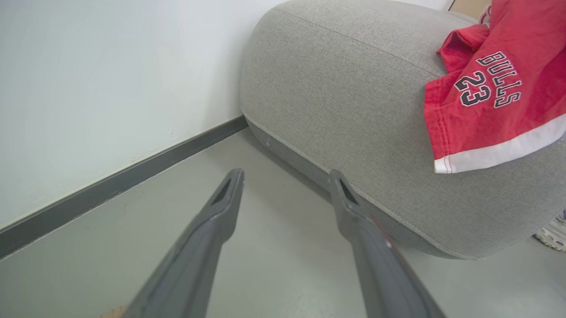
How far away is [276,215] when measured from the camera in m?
0.468

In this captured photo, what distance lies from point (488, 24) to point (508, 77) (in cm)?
14.5

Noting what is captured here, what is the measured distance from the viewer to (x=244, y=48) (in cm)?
46.0

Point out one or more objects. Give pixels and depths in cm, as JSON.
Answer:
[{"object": "seat", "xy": [345, 88], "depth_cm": 31.8}, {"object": "clothing", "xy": [495, 101], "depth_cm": 22.5}, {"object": "dark baseboard", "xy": [110, 189], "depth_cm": 40.1}]

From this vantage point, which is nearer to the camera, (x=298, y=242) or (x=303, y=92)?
(x=303, y=92)

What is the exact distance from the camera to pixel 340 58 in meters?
0.311

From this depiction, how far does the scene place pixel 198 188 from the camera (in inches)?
18.67

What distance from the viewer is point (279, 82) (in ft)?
1.232

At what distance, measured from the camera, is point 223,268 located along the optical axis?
0.373m

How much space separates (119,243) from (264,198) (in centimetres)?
28.1

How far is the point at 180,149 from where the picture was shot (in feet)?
1.592

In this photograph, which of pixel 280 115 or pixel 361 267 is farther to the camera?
pixel 280 115

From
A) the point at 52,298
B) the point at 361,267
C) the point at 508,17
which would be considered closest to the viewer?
the point at 361,267

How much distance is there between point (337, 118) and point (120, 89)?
0.340m

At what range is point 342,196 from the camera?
109 mm

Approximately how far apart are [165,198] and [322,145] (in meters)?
0.335

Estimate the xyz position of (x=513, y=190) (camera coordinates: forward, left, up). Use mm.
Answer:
(258, -290, -27)

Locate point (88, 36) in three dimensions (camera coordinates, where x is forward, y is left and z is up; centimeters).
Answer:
(25.2, 24.5, 16.7)
